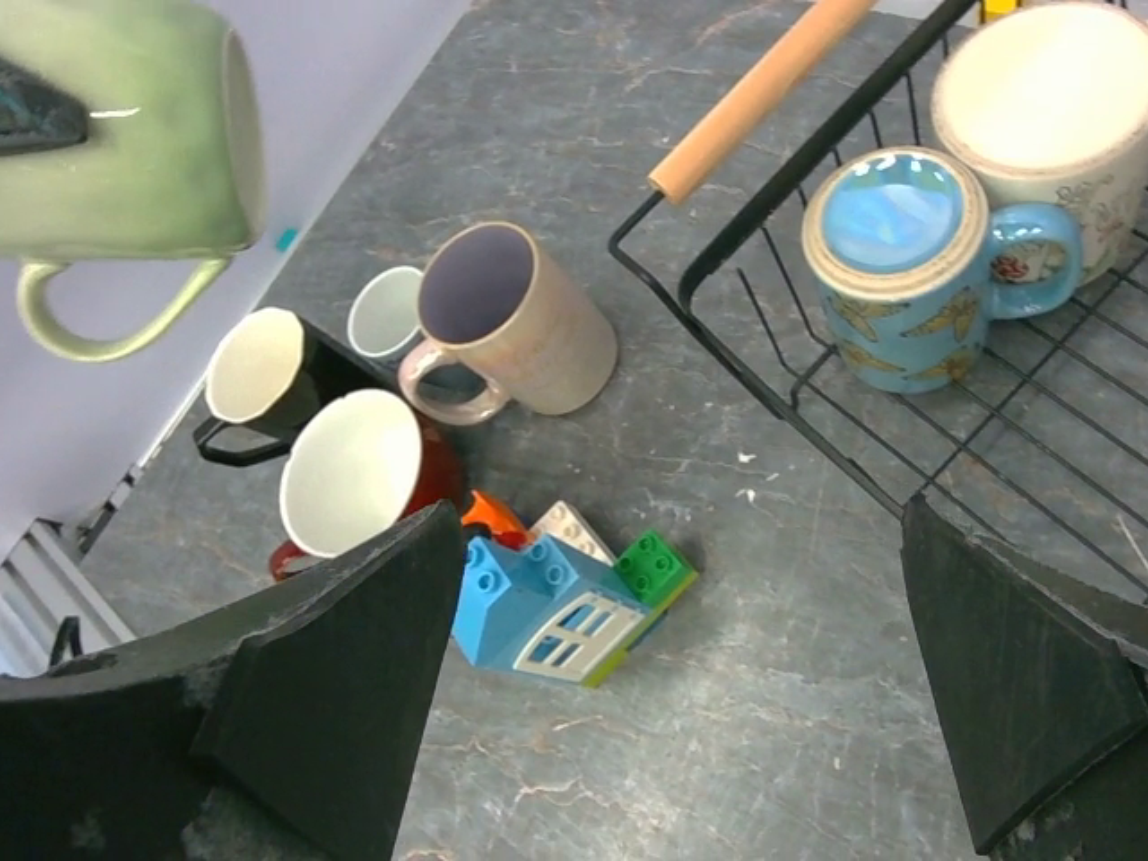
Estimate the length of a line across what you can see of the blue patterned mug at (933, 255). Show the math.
True size: about 10.9 cm
Endpoints: (861, 157), (987, 327)
Size in the image = sqrt((987 - 861)^2 + (327 - 157)^2) = 212 px
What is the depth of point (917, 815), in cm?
38.8
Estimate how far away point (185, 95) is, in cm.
23.6
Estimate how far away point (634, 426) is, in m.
0.525
